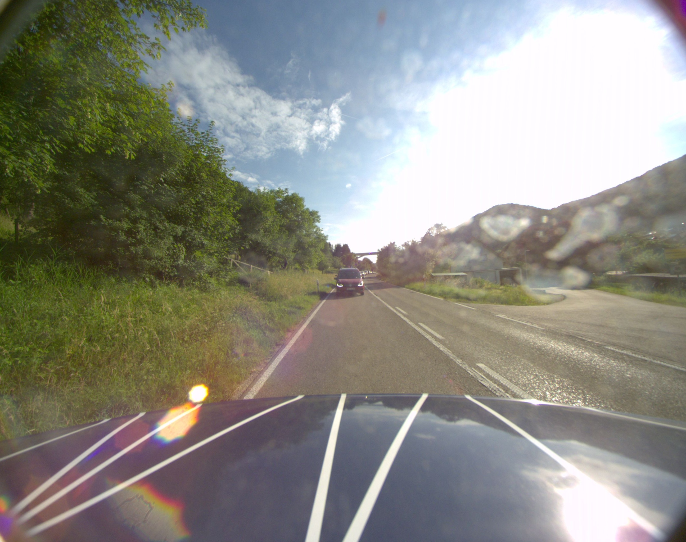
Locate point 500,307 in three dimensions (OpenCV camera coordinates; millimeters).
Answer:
(7146, 1529, 10989)

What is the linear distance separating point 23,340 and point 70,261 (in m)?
2.70

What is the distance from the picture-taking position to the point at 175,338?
4.93 meters

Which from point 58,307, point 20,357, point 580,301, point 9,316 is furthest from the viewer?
point 580,301

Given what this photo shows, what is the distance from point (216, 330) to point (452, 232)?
31752 millimetres

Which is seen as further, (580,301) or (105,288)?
(580,301)

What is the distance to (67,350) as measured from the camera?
145 inches

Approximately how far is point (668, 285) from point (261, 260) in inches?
1292

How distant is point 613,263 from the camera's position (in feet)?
127

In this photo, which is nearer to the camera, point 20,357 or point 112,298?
point 20,357

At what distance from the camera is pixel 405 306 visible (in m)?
10.6

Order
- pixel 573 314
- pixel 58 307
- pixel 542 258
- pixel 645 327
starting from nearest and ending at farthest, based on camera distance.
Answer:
pixel 58 307 < pixel 645 327 < pixel 573 314 < pixel 542 258

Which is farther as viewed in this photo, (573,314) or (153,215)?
(573,314)

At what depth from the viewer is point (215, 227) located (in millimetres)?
10747

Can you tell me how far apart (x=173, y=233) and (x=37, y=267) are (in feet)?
9.16

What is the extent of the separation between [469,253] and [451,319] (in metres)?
40.4

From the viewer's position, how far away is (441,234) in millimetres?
32535

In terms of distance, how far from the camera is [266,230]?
2209cm

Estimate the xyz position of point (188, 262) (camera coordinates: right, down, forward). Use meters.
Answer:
(-6.30, -0.46, 9.73)

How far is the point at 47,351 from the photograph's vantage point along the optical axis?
3.61 m

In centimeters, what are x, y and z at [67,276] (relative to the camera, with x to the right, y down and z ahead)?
(-611, 7, 532)

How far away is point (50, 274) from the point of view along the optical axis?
195 inches

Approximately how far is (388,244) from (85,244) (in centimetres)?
5812
